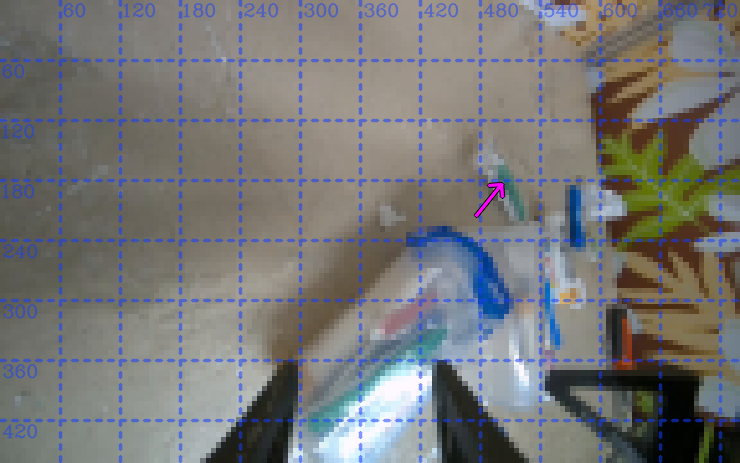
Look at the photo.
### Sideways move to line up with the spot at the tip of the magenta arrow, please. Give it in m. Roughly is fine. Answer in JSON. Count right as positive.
{"right_m": 0.16}

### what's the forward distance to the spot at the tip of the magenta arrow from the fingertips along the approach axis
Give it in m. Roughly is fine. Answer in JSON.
{"answer_m": 0.23}

